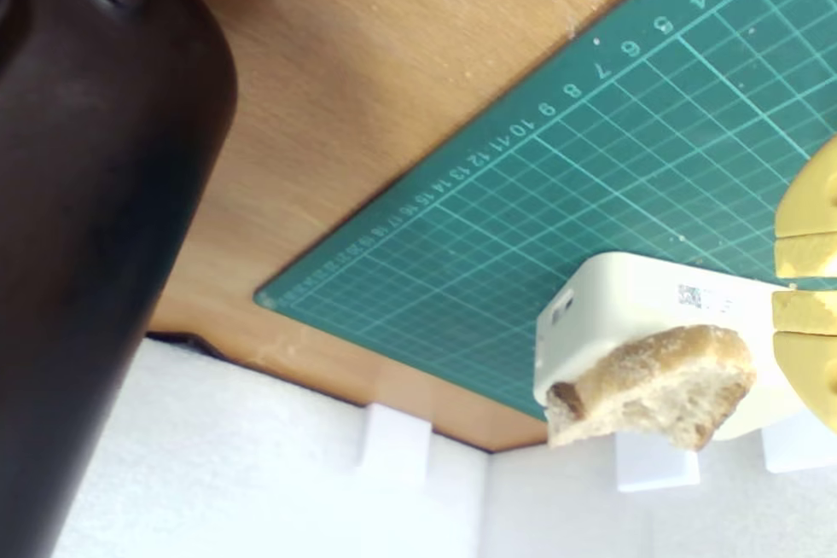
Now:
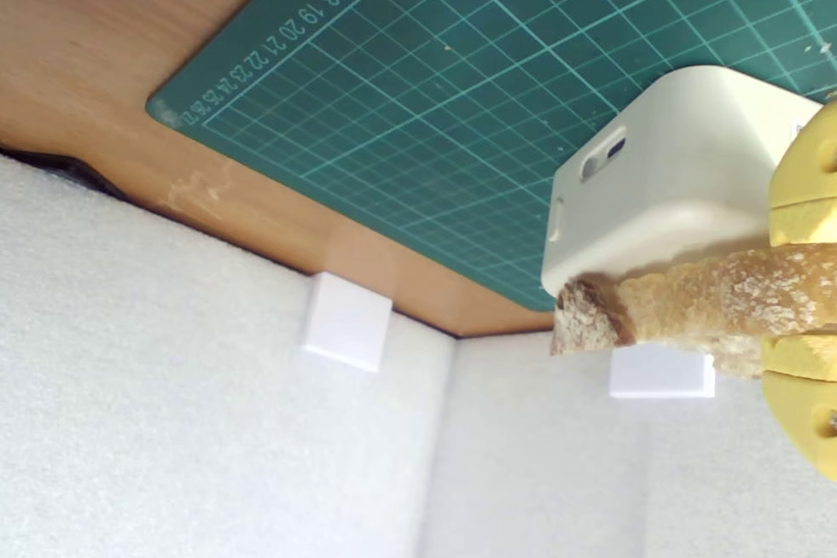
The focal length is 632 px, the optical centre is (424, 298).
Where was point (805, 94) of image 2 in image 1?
[681, 262]
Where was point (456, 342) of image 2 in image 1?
[489, 456]
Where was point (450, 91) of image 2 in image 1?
[456, 275]
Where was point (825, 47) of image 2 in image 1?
[681, 237]
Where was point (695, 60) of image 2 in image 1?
[605, 249]
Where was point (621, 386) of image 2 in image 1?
[625, 481]
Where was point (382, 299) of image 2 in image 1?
[423, 423]
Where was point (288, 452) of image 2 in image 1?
out of view
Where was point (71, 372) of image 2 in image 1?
[187, 497]
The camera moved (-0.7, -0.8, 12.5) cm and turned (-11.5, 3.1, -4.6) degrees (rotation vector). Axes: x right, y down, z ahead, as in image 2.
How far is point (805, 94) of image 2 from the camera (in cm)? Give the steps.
Match in image 1: (681, 262)
Lens distortion: small
Corrected for the turn = (681, 262) rotated by (11.5, -3.1, 4.6) degrees = (656, 154)
Parallax in x = 656 − 805 = -149 px
Pixels from centre = 656 − 424 = 232 px
Depth = (focal length × move right − pixels from centre × move ahead) ÷ parallax = (632 × (-0.7) − 232 × 12.5) ÷ (-149) = (-442.4 − 2900) ÷ (-149) = -3342.4 ÷ (-149) = 22.4 cm
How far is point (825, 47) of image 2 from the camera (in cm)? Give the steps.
Match in image 1: (681, 237)
Lens distortion: small
Corrected for the turn = (681, 237) rotated by (11.5, -3.1, 4.6) degrees = (660, 128)
Parallax in x = 660 − 825 = -165 px
Pixels from centre = 660 − 424 = 236 px
Depth = (focal length × move right − pixels from centre × move ahead) ÷ parallax = (632 × (-0.7) − 236 × 12.5) ÷ (-165) = (-442.4 − 2950) ÷ (-165) = -3392.4 ÷ (-165) = 20.6 cm
